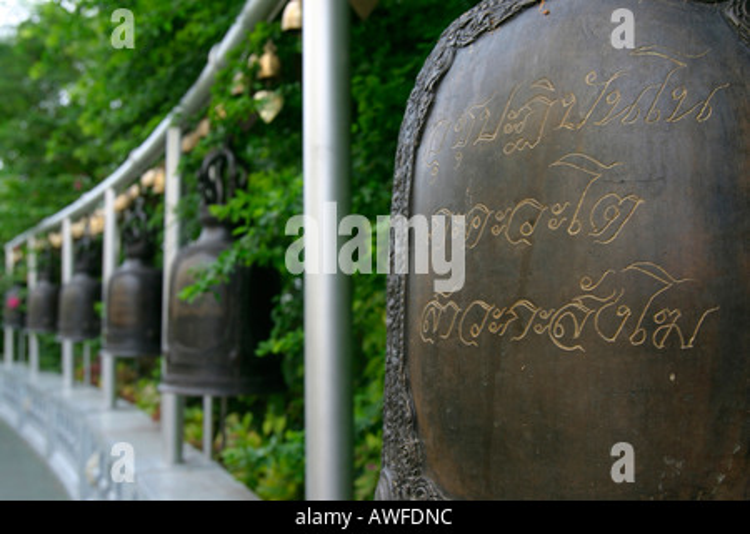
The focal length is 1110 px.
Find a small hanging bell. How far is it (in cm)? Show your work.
Location: (135, 294)
Endpoints: (132, 356), (139, 197)
Size in the image = √((139 - 132)² + (356 - 197)²) = 159 px
Actual size ≈ 69.5 cm
Distance = focal length · actual size / size in the image = 1110 · 69.5 / 159 = 485.2 cm
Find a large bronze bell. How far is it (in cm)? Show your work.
Location: (219, 309)
Endpoints: (214, 152), (219, 394)
Size in the image = √((219 - 214)² + (394 - 152)²) = 242 px
Actual size ≈ 82.9 cm
Distance = focal length · actual size / size in the image = 1110 · 82.9 / 242 = 380.2 cm
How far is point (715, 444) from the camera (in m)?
2.226
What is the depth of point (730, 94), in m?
2.249
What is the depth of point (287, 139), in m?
4.215
